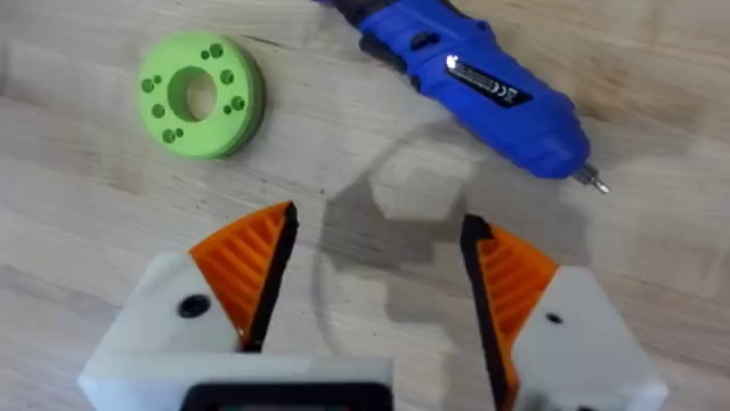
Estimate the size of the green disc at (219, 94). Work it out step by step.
Actual span ≈ 9.0 cm
Endpoints: (138, 94), (264, 94)
Span in pixels = 264 − 138 = 126 px
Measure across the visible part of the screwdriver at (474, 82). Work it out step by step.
Actual span ≈ 4.4 cm
Endpoints: (453, 112), (500, 49)
Span in pixels = √((500 − 453)² + (112 − 49)²) = 79 px
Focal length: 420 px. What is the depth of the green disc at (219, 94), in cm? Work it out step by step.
Depth = focal length × actual span ÷ span in pixels = 420 × 9.0 ÷ 126 = 30.0 cm
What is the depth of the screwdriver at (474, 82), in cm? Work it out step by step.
Depth = focal length × actual span ÷ span in pixels = 420 × 4.4 ÷ 79 = 23.4 cm
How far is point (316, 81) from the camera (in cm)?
29.3
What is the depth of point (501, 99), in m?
0.230
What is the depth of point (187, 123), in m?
0.291
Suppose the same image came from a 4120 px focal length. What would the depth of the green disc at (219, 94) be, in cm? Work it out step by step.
Depth = focal length × actual span ÷ span in pixels = 4120 × 9.0 ÷ 126 = 294.3 cm
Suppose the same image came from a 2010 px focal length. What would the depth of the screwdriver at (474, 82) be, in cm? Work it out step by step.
Depth = focal length × actual span ÷ span in pixels = 2010 × 4.4 ÷ 79 = 111.9 cm
